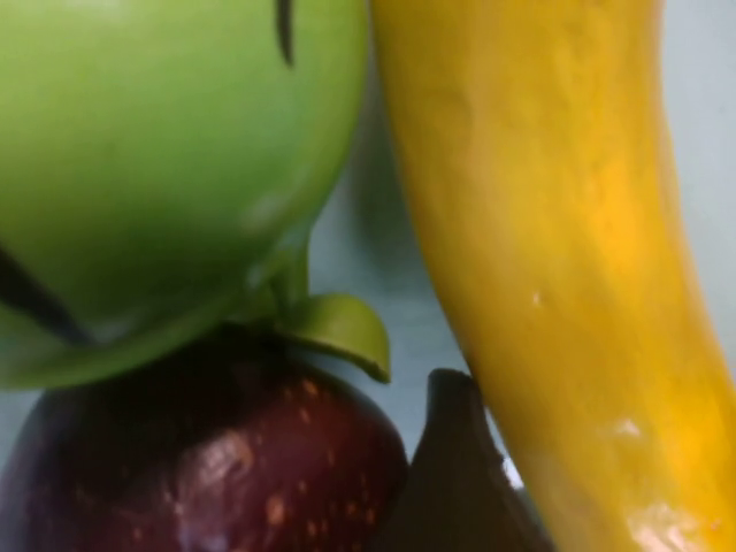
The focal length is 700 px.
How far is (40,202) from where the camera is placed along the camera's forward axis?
0.064 metres

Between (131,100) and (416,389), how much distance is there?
10.3 centimetres

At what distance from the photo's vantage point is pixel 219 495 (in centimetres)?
9.7

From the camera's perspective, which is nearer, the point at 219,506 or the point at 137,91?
the point at 137,91

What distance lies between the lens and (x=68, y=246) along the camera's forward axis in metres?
0.067

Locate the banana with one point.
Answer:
[553, 229]

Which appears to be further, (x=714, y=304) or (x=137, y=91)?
(x=714, y=304)

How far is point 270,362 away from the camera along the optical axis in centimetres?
11.1

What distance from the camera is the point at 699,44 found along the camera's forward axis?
120 mm

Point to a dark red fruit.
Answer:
(207, 459)

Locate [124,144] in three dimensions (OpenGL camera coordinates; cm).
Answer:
(-2.2, 1.4, -6.5)

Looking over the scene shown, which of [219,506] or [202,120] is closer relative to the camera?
[202,120]

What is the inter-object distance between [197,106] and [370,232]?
75 mm

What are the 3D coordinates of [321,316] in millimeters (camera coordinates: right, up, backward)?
(-7, -4, -111)

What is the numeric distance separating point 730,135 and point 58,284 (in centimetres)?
11.4

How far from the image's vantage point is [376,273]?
5.65 inches

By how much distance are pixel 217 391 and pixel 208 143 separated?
0.046 meters

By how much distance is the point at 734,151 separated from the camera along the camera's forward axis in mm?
127

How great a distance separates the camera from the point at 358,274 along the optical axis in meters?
0.144
